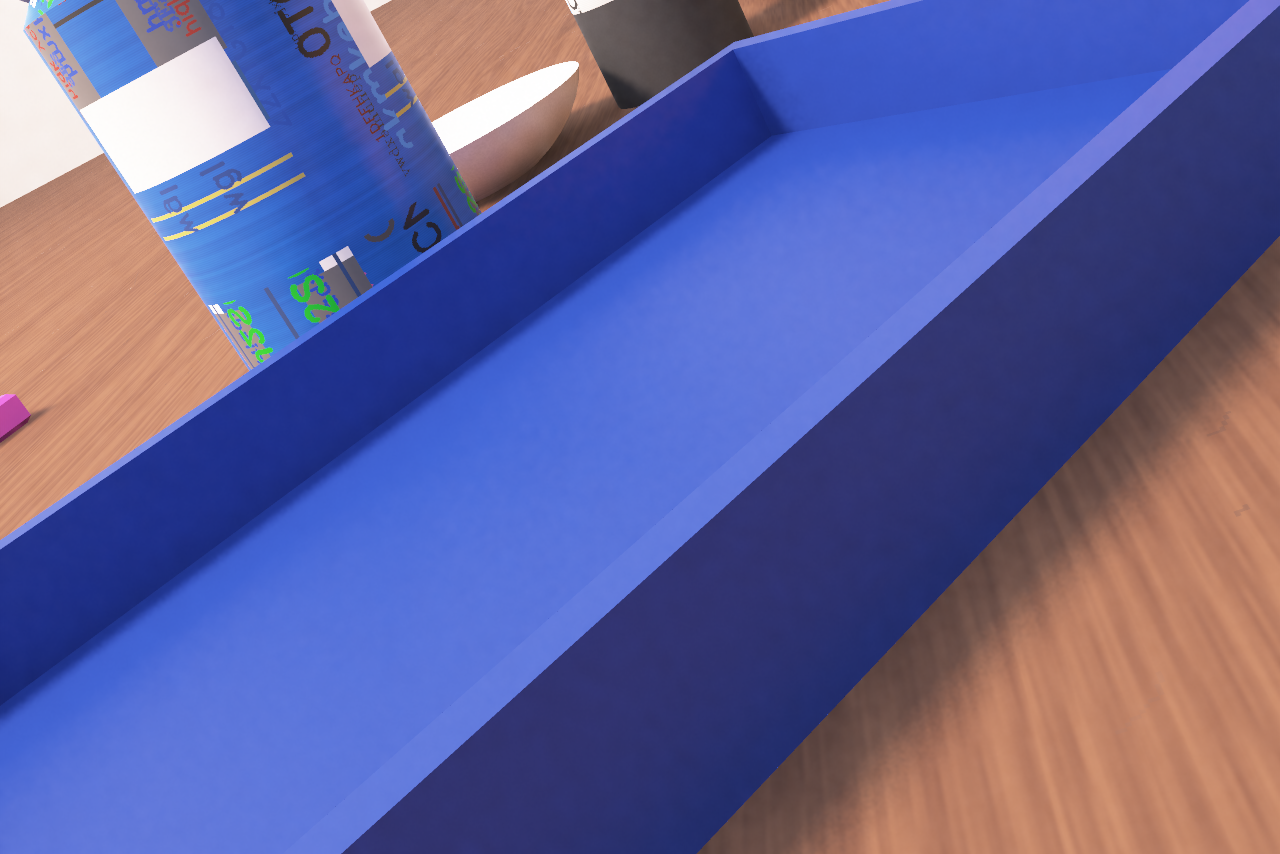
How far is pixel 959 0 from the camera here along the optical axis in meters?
0.29

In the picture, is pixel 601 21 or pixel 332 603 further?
pixel 601 21

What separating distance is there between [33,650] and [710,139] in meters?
0.21

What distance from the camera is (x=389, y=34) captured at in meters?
1.76

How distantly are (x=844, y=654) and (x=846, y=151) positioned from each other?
0.20 meters

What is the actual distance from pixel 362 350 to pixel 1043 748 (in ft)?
0.68

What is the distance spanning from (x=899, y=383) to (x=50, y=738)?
0.564ft

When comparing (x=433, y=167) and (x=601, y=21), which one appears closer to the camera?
(x=433, y=167)

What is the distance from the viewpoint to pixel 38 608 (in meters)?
0.27

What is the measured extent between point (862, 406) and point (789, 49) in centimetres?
21.5

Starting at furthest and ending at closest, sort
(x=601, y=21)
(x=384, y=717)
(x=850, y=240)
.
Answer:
(x=601, y=21), (x=850, y=240), (x=384, y=717)

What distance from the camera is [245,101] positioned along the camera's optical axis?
1.042ft

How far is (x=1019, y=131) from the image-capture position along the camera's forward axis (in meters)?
0.27

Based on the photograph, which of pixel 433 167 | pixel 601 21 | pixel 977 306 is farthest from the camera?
pixel 601 21

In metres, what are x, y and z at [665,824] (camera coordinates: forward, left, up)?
(0.136, -0.003, -0.041)

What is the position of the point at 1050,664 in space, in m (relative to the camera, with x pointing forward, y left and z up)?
(0.138, -0.043, -0.025)

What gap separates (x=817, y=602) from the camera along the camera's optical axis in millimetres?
146

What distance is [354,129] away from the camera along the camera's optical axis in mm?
331

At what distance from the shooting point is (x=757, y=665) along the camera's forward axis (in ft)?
0.46

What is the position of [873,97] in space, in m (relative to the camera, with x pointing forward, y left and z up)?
(0.328, -0.058, 0.082)

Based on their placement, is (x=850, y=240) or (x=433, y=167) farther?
(x=433, y=167)

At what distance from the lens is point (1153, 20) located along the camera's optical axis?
260 millimetres

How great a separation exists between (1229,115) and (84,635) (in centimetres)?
23.1
